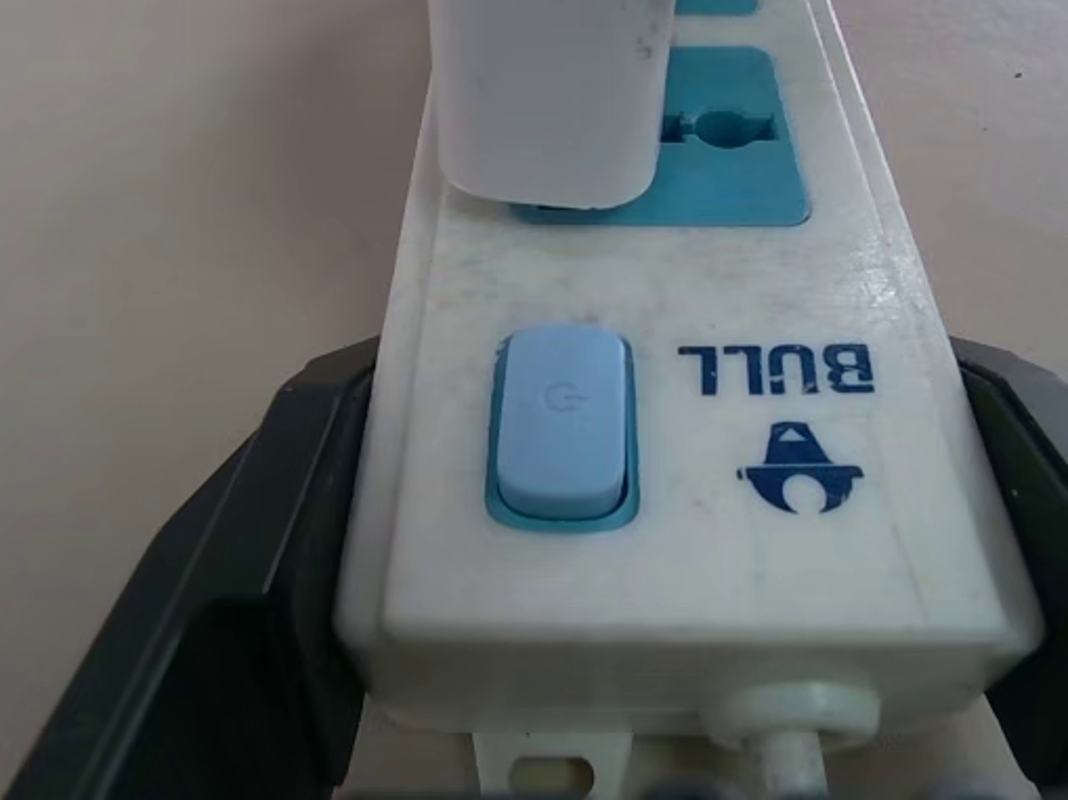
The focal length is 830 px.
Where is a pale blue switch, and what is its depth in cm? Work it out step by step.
Pixel: (561, 425)
Edge pixels: (498, 423), (626, 423)
Span in pixels = 626 - 498 = 128 px
True span ~ 1.1 cm
Distance from the camera = focal length * true span / span in pixels = 830 * 1.1 / 128 = 7.1 cm
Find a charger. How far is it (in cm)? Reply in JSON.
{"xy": [548, 3], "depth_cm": 7.5}
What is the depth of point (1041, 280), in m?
0.131
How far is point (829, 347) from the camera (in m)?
0.084
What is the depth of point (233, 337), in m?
0.124
